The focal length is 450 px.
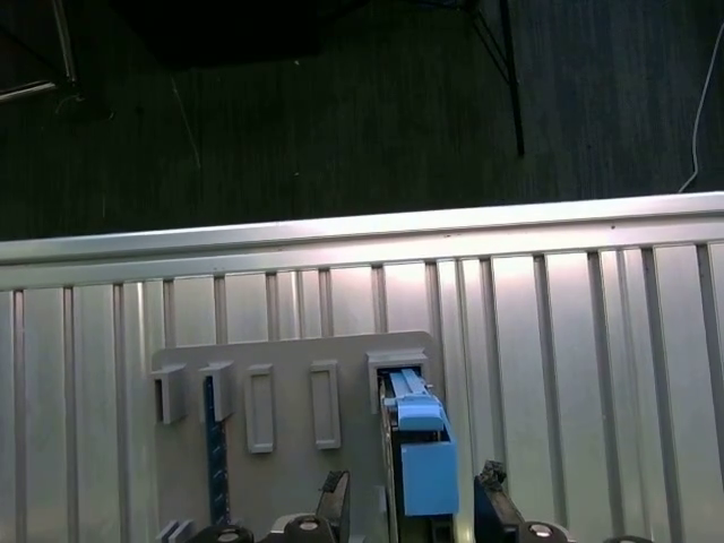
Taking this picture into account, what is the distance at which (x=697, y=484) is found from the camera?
1.022 feet

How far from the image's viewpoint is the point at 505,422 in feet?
1.04

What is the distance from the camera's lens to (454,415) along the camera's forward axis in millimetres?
320

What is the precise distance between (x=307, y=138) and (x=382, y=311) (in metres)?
0.86

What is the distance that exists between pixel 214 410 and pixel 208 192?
0.89 metres

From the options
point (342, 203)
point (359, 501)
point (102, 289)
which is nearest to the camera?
point (359, 501)

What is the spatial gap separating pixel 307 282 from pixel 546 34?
3.576 ft

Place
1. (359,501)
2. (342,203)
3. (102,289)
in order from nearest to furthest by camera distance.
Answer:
(359,501)
(102,289)
(342,203)

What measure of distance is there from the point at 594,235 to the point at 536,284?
55 millimetres

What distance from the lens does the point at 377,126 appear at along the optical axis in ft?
3.57

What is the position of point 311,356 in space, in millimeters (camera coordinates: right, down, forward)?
(-36, 57, 318)

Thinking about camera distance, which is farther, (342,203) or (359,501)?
(342,203)

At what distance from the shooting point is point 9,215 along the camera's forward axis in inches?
44.01

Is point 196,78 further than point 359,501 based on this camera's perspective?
Yes

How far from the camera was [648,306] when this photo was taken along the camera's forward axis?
0.32m

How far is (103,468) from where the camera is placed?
1.060 feet

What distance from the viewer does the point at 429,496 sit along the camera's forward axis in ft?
0.55

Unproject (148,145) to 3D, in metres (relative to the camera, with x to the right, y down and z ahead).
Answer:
(-0.532, -0.327, 1.110)

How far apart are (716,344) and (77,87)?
1358 millimetres

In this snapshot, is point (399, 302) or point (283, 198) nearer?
point (399, 302)

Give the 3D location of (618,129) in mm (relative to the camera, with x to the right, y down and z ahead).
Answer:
(614, -352, 1062)

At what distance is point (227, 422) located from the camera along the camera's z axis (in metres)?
0.32

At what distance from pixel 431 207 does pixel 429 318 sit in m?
0.77
